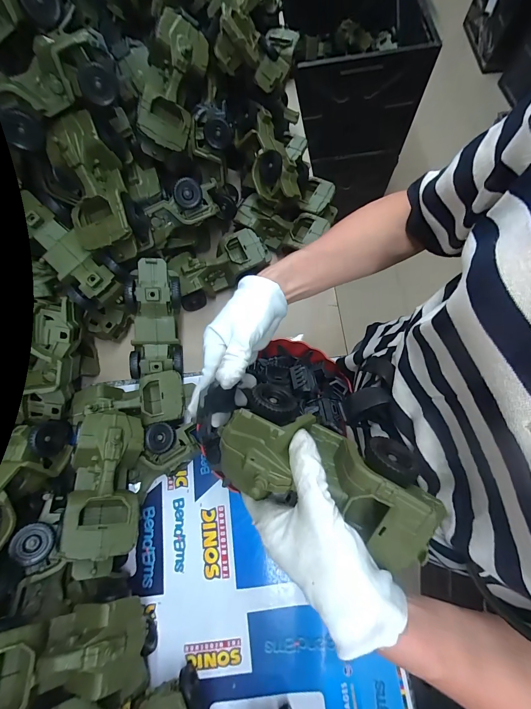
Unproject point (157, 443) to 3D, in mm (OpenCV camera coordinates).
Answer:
(-156, 127, 450)

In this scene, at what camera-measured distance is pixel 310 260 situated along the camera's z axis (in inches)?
13.24

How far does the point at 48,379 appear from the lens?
1.510ft

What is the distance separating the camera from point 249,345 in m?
0.302

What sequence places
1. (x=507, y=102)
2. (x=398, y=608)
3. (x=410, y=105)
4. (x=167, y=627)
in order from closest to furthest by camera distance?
(x=398, y=608) → (x=167, y=627) → (x=410, y=105) → (x=507, y=102)

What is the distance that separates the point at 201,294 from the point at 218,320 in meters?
0.249

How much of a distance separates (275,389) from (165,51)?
1.756 feet

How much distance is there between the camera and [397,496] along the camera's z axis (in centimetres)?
22.7

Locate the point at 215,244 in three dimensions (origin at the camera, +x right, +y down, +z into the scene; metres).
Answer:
(-0.104, -0.226, 0.649)

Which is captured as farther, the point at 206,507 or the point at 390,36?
the point at 390,36

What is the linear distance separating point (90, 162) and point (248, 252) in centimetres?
25.6

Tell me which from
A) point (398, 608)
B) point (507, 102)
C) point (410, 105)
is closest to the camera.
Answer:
point (398, 608)

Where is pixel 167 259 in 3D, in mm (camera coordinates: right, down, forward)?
(-181, -175, 576)

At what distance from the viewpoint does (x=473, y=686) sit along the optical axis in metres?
0.209

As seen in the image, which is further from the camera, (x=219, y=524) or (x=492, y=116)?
(x=492, y=116)

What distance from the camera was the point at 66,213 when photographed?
1.462ft

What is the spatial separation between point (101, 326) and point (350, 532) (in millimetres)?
483

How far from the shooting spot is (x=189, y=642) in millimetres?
438

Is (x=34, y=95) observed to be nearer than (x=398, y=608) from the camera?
No

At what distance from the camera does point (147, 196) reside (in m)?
0.531

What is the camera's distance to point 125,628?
0.352 m

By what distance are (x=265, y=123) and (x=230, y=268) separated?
258 millimetres

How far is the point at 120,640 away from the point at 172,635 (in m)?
0.132
